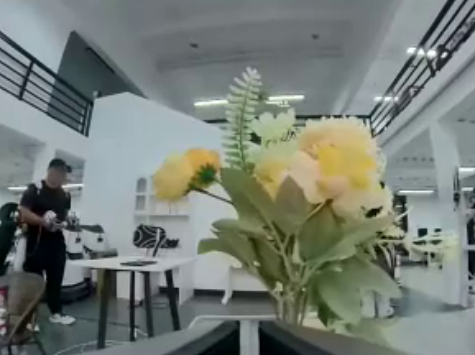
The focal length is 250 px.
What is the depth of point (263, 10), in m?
4.880
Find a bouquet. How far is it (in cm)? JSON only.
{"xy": [311, 229], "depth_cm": 15.2}
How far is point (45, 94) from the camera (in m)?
3.465
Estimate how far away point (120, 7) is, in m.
4.498
